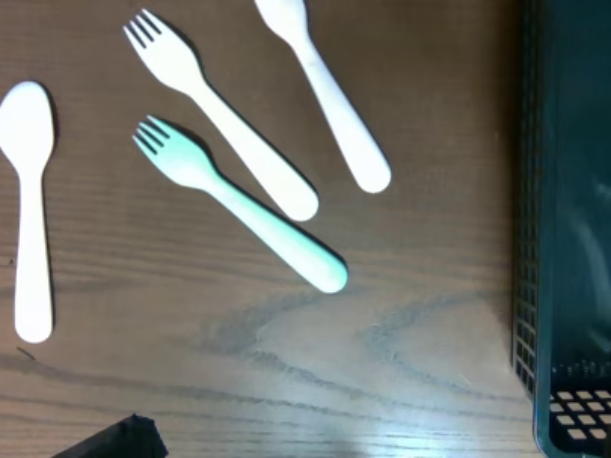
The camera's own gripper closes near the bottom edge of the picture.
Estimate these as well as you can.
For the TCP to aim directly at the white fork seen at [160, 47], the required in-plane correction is 13.0 centimeters left and 6.5 centimeters up.
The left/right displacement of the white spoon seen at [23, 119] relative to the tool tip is 21.5 centimeters left.
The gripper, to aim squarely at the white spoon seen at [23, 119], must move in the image up.
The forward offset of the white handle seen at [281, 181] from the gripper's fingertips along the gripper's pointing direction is 22.5 centimeters.
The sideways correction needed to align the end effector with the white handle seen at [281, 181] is 6.0 centimeters left.
